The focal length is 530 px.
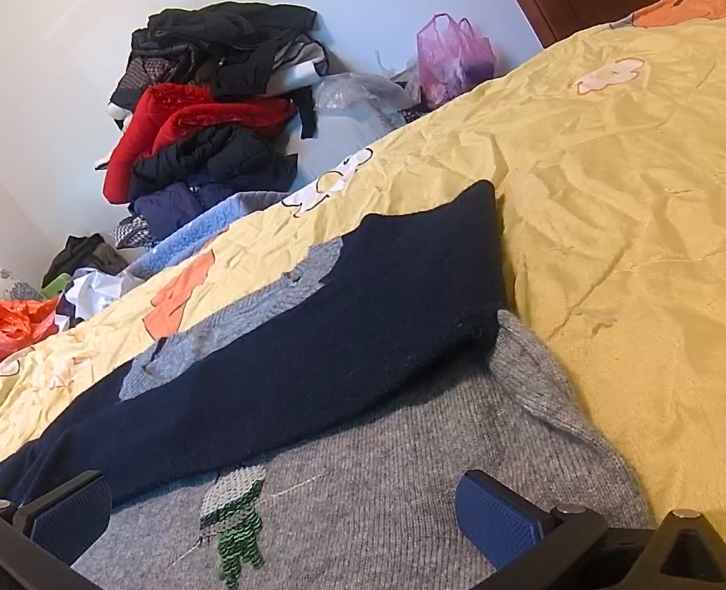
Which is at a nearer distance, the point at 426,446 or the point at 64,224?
the point at 426,446

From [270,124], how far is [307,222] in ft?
4.41

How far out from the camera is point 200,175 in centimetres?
153.1

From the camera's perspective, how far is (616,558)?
7.6cm

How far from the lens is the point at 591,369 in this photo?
15.4 centimetres

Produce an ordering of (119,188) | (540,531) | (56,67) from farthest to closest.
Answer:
(56,67)
(119,188)
(540,531)

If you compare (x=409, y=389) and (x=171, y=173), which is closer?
(x=409, y=389)

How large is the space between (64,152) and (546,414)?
2828 millimetres

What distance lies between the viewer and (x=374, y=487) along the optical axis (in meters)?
0.16

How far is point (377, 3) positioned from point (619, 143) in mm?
1990

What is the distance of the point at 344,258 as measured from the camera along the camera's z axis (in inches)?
13.44

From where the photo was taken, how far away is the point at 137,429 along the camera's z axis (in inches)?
10.71

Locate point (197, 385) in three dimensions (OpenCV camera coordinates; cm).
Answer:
(-8.9, 4.8, 27.5)

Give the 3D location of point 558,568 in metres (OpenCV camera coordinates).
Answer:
(0.031, 0.040, 0.069)

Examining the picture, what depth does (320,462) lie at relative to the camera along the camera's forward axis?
0.617ft

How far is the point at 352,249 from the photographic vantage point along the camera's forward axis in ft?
1.12

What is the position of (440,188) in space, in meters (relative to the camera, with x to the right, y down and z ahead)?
(0.053, -0.071, 0.352)

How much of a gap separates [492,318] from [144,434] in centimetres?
19.3

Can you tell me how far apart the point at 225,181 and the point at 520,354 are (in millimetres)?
1488

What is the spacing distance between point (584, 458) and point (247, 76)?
1.76m

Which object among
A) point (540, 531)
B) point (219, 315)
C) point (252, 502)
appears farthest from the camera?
point (219, 315)

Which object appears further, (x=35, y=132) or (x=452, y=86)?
(x=35, y=132)

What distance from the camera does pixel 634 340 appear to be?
0.15m
